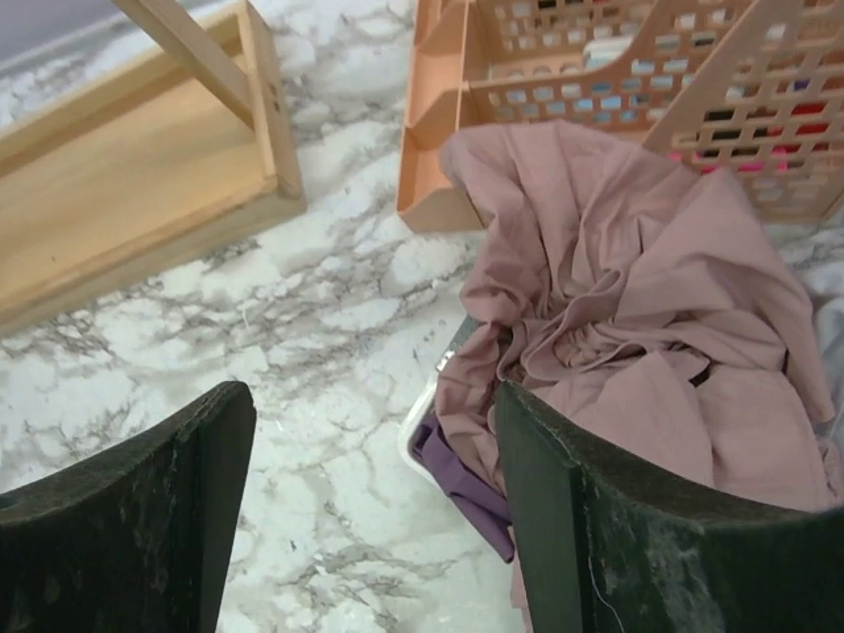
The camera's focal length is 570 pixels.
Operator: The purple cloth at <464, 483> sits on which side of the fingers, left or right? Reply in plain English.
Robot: Right!
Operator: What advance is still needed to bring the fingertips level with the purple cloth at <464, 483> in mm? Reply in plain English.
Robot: Looks like 66 mm.
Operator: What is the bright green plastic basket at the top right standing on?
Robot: The basket is peach-orange, not bright green, and it stands on a marble-patterned surface.
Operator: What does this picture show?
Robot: A gripper's two dark fingers reach over a marble-patterned surface holding a crumpled dusty-pink cloth, a plastic basket and a wooden object.
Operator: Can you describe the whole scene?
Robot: A white and grey marble-patterned surface is seen from above, with two dark gripper fingers at the bottom of the view. On the right, a crumpled dusty-pink cloth lies partly over a white-rimmed object and a piece of darker purple fabric, in front of a peach-orange plastic basket with slotted sides. At the upper left is a light wooden object with raised edges and a slanted bar.
